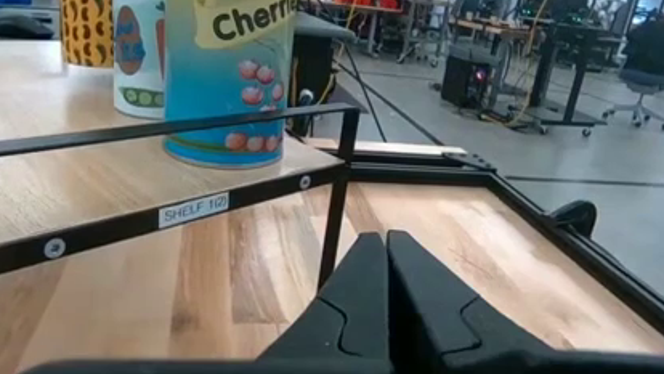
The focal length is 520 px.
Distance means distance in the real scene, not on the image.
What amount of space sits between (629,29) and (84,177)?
18.559 feet

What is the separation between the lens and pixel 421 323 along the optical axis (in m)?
0.072

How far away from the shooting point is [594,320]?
457 mm

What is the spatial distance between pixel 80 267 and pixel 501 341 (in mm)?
434

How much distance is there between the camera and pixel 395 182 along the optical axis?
2.324 feet

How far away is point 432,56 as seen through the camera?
5.307m

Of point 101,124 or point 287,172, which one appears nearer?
point 287,172

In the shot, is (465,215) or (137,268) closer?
(137,268)

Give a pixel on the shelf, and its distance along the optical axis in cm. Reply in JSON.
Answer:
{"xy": [0, 198], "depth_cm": 20.6}

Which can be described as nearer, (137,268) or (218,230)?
(137,268)

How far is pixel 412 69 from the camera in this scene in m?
5.346

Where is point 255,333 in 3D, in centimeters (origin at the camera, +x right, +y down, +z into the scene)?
(-5.6, 10.6, 38.2)

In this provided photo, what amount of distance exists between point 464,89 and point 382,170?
173.79 inches

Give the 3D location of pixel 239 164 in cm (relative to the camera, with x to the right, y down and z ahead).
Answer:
(-4.9, -1.2, 27.2)

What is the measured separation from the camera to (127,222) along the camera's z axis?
211 millimetres

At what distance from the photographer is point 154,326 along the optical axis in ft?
1.224

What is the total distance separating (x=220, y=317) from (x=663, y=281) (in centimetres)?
261.3

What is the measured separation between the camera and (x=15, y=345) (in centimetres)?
33.7
